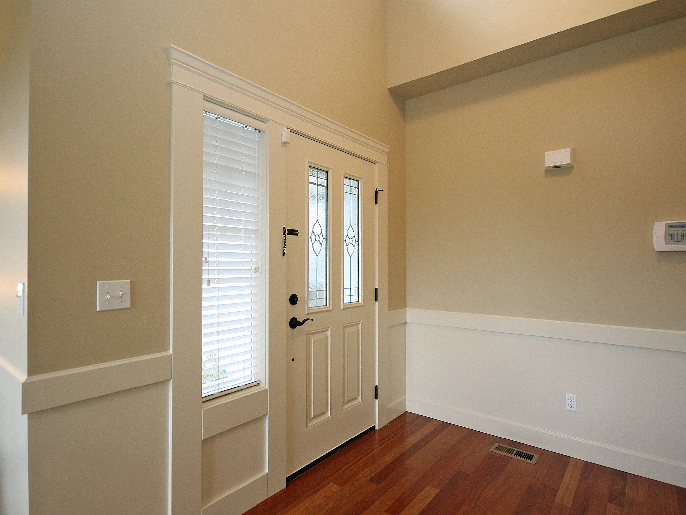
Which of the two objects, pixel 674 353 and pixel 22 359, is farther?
pixel 674 353

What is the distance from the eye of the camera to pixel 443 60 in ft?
9.73

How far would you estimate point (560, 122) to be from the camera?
2.71 m

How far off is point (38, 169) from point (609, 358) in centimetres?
322

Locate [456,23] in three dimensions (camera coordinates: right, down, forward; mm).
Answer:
(875, -1792, 2925)

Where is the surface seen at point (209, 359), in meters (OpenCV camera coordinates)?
(-0.67, 0.52, 1.98)

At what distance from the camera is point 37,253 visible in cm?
144

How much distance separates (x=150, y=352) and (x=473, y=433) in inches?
95.7

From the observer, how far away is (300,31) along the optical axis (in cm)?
245

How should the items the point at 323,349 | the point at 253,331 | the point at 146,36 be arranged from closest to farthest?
1. the point at 146,36
2. the point at 253,331
3. the point at 323,349

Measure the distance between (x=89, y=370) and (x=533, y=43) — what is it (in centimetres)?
317

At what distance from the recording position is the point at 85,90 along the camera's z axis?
5.10 feet

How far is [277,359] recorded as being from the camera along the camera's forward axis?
2.26 metres

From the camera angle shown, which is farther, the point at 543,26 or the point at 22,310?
the point at 543,26

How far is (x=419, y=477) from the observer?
7.82ft

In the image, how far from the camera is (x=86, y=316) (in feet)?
5.07

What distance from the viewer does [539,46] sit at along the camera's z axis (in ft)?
8.67

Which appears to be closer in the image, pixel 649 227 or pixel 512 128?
pixel 649 227

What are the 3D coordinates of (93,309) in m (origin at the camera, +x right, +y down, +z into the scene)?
(-0.98, 0.20, 1.56)

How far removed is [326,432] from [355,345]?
2.07 ft

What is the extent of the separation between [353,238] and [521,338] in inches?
57.8

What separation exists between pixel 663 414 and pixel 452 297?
1517 millimetres

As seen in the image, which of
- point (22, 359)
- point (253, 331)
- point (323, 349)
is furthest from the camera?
point (323, 349)
